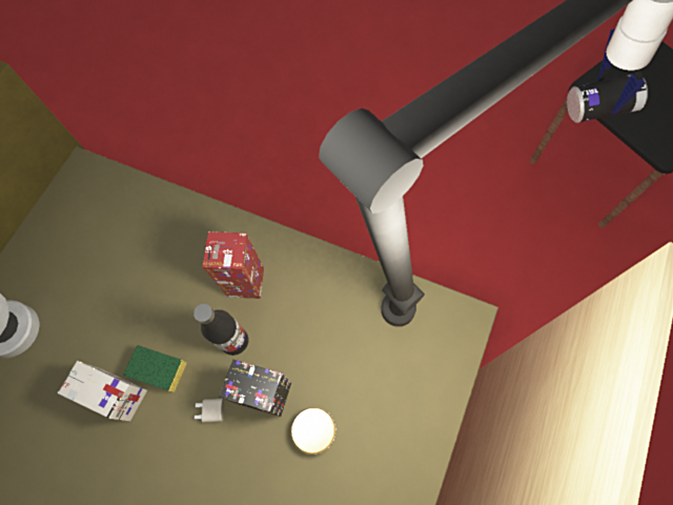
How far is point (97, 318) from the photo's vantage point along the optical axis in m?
1.094

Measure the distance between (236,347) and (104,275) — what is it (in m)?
0.357

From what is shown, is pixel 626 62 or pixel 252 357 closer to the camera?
pixel 626 62

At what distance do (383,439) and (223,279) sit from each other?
0.435 m

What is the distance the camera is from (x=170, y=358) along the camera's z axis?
101.9cm

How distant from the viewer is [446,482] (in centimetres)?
150.9

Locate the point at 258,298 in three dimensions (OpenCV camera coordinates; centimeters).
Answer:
(-16.6, 9.7, 109.2)

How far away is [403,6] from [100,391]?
2.218 m

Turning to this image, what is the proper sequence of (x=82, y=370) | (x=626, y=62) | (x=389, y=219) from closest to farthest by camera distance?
1. (x=389, y=219)
2. (x=626, y=62)
3. (x=82, y=370)

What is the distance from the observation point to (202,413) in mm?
993

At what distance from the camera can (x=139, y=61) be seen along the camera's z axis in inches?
93.87

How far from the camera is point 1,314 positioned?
38.92 inches

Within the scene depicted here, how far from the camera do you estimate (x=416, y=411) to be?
0.999 m

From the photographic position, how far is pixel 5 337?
1.036 metres

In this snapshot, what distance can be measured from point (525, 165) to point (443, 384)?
1.397m

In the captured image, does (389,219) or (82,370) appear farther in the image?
(82,370)

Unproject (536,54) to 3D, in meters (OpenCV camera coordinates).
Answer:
(0.185, -0.183, 0.463)

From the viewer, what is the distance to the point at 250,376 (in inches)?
35.34

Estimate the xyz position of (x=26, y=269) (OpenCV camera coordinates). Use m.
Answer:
(-0.673, 0.038, 1.139)

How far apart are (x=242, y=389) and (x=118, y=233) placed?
0.510 metres

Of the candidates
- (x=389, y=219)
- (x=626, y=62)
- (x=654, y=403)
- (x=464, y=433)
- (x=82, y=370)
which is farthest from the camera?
(x=464, y=433)

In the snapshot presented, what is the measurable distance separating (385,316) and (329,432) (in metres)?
0.250
